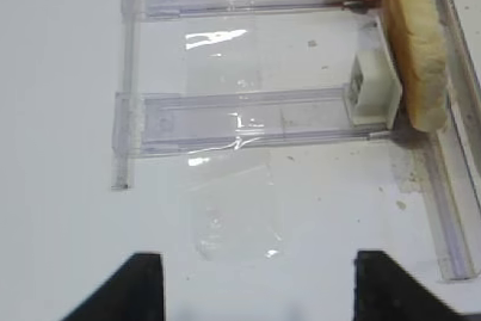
How far off are the gripper fingertips from the slice seen at [412, 17]? Roughly is fine.
The gap is 18 cm.
